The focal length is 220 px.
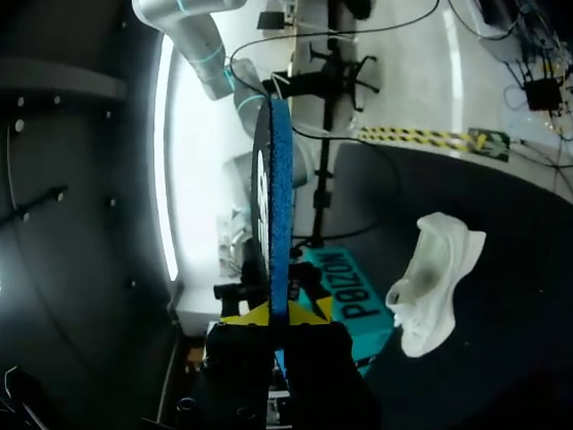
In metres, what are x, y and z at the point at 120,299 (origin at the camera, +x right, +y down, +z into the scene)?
(-2.573, 1.307, 2.462)

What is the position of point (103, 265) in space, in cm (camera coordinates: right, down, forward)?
(-255.2, 69.3, 217.0)

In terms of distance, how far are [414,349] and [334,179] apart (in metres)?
0.761

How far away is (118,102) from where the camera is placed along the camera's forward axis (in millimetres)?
1939

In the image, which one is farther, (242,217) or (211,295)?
(211,295)

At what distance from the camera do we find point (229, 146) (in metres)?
2.985

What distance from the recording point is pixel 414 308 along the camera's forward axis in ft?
0.858

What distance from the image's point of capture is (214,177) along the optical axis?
10.265ft

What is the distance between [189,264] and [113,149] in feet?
7.981

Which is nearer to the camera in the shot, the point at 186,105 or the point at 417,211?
the point at 417,211

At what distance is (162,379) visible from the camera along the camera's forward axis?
2461mm

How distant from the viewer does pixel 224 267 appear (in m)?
3.699

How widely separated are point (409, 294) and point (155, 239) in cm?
371.1

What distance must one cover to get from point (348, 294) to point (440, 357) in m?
0.318

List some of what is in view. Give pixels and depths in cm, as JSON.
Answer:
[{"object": "teal box", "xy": [350, 289], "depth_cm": 57.9}, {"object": "white shoe", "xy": [429, 283], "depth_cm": 26.5}, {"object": "insole", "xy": [277, 206], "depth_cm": 7.4}]

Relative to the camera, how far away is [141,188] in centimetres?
290.2

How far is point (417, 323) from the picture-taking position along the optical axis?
0.901ft

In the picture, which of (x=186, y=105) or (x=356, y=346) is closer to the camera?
(x=356, y=346)
